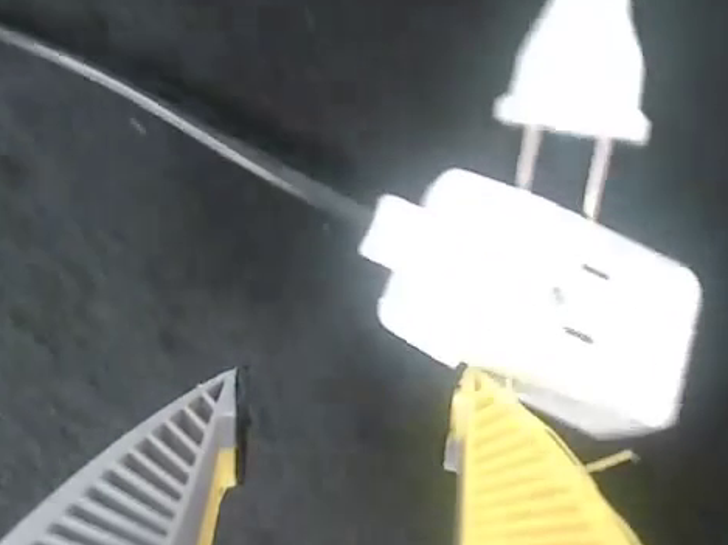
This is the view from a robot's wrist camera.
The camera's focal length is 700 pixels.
In terms of distance to the camera, between the outlet socket at (534,297) and the surface at (691,361) the larger belongs to the surface at (691,361).
Comparing the surface at (218,264) with the surface at (542,511), the nearer to the camera is the surface at (542,511).
From the look of it, the surface at (235,423) is 11 cm from the camera.
The camera is separated from the surface at (713,494) by 15 cm.
A string stretched from the surface at (713,494) to the outlet socket at (534,297) would measure 7 cm.
